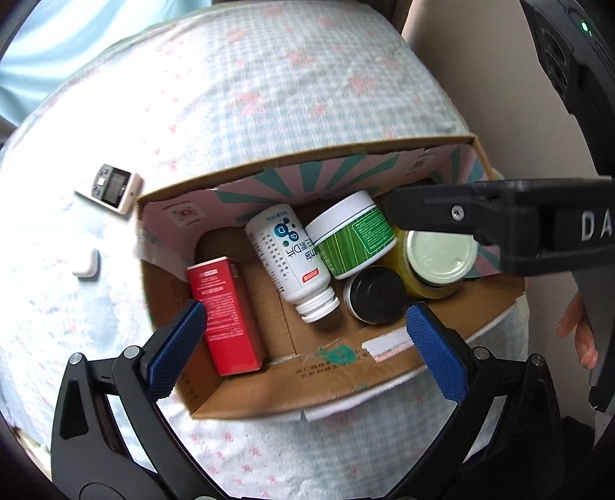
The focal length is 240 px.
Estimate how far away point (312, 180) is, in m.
0.187
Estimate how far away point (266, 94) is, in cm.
27.6
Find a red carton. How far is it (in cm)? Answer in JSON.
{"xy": [233, 340], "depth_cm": 17.8}
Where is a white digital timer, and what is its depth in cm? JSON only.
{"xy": [114, 188], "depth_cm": 22.8}
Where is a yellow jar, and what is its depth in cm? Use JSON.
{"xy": [441, 257], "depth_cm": 17.1}
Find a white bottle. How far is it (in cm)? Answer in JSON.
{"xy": [285, 249], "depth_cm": 18.4}
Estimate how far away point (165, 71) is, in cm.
28.3
